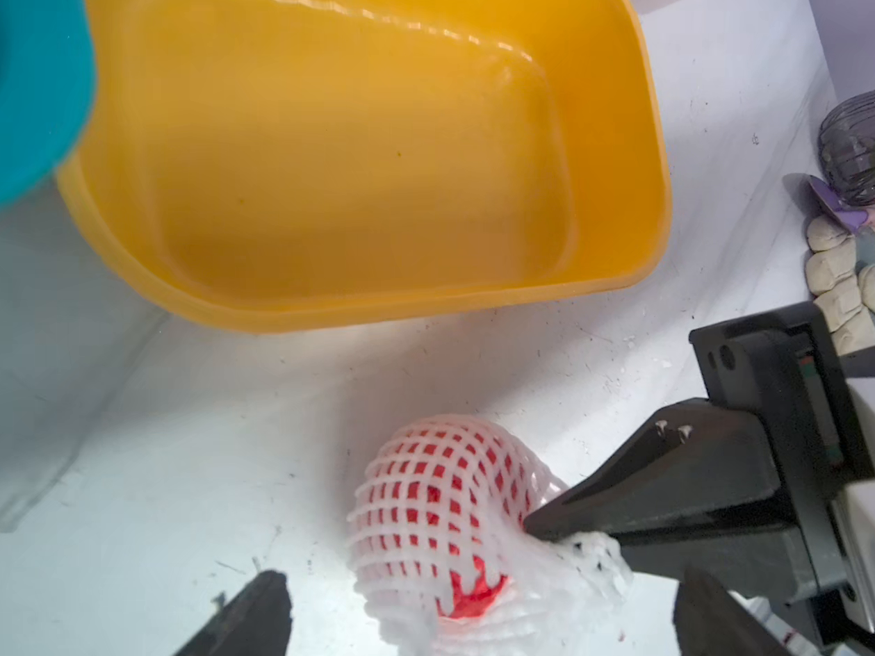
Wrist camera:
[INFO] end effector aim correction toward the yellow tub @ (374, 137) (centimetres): left by 5.7, then up by 6.4
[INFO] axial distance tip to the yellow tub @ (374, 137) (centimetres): 18.3
